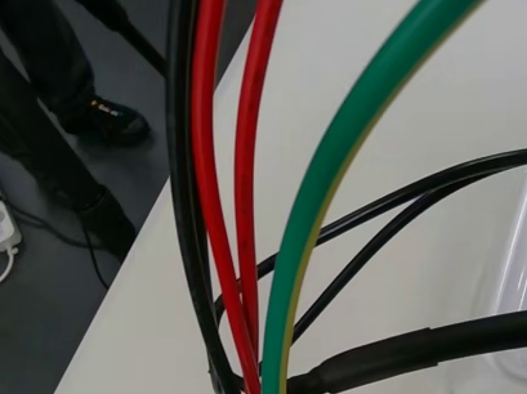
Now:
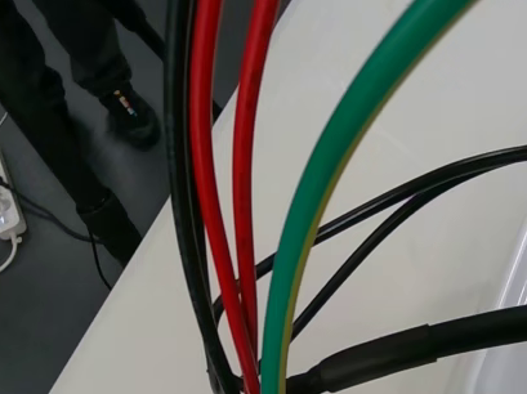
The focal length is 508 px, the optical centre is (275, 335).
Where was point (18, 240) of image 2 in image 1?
[14, 251]
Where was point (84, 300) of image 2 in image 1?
[84, 306]
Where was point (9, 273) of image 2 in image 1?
[7, 284]
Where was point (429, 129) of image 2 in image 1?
[422, 96]
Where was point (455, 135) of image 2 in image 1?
[449, 100]
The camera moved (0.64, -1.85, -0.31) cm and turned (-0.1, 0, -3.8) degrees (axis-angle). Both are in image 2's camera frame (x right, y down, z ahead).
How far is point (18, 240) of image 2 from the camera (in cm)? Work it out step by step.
Same point in image 1: (14, 251)
Lens distortion: small
With the camera's turn undone = (14, 251) rotated by (0.1, 0, 3.8) degrees = (20, 233)
Parallax in y = 233 - 240 = -7 px, too small to triangulate
Estimated depth ~ 124.8 cm
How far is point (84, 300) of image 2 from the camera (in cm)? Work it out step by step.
Same point in image 1: (84, 306)
Lens distortion: small
With the camera's turn undone = (84, 306) rotated by (0.1, 0, 3.8) degrees = (86, 293)
Parallax in y = 293 - 300 = -7 px, too small to triangulate
Estimated depth ~ 118.7 cm
